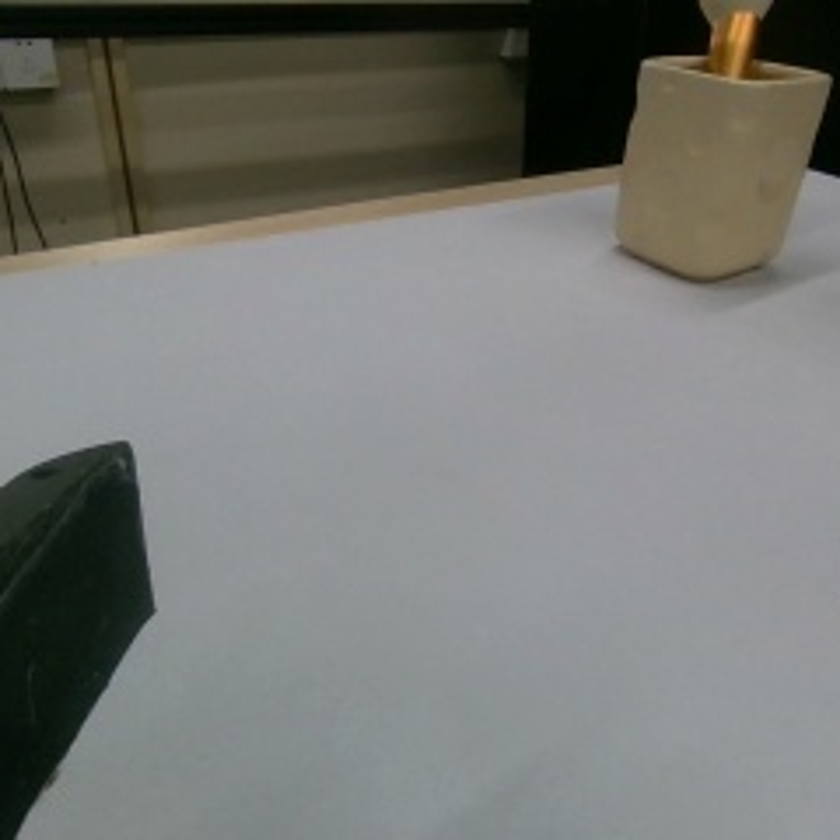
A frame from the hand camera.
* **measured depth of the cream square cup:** 38.6 cm.
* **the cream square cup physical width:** 9.6 cm.
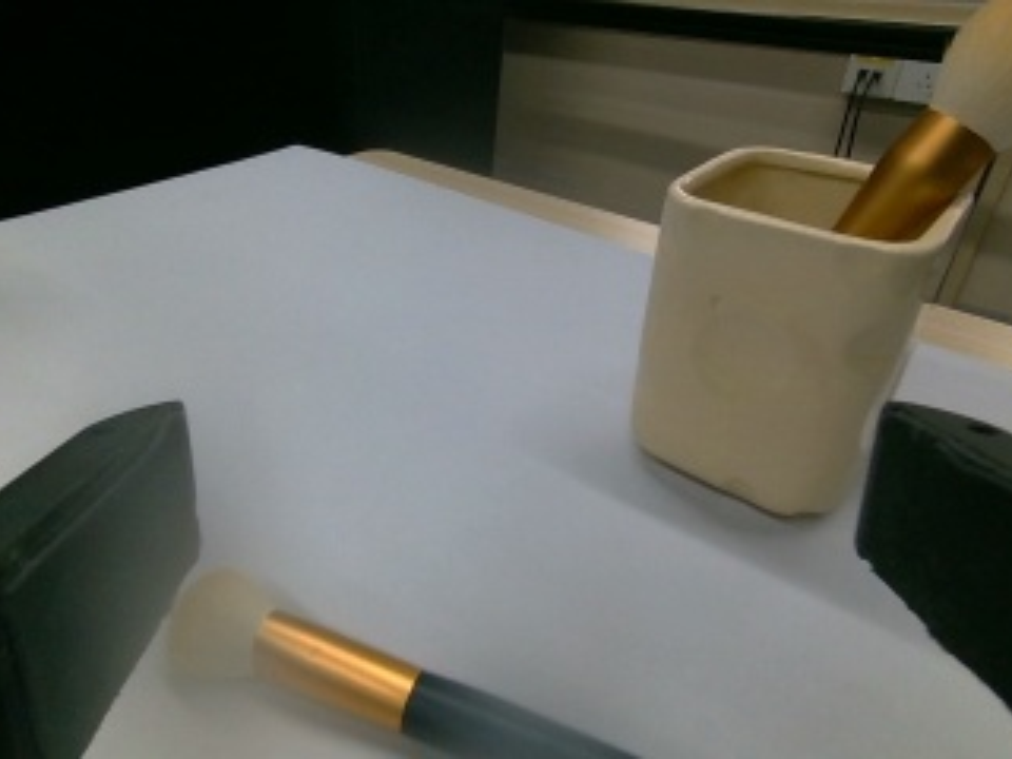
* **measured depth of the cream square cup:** 20.5 cm.
